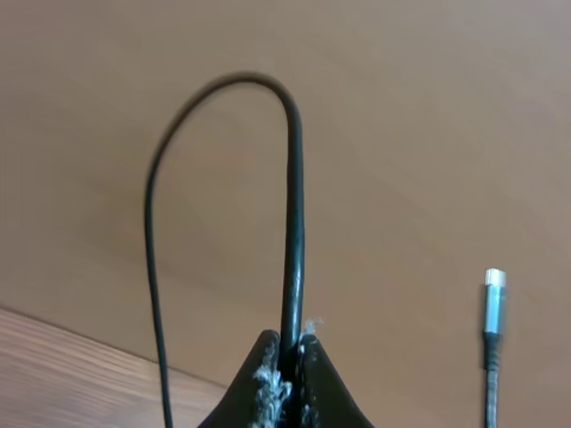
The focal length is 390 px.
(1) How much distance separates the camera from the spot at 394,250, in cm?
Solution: 35.9 centimeters.
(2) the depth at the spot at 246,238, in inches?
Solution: 13.8 inches.
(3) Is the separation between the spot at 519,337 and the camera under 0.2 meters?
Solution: No.
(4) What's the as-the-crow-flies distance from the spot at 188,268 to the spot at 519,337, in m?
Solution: 0.372 meters.
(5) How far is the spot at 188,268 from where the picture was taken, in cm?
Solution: 38.4 centimeters.
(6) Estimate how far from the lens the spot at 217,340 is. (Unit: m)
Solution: 0.466 meters.
